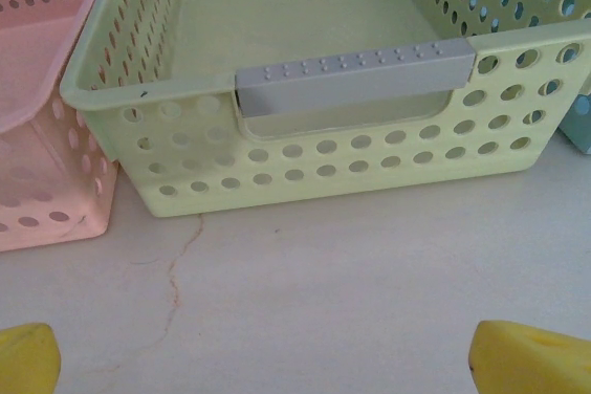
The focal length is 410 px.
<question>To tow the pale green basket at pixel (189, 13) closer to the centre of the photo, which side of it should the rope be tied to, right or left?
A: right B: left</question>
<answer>A</answer>
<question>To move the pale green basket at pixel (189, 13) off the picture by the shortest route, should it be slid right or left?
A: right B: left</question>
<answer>B</answer>
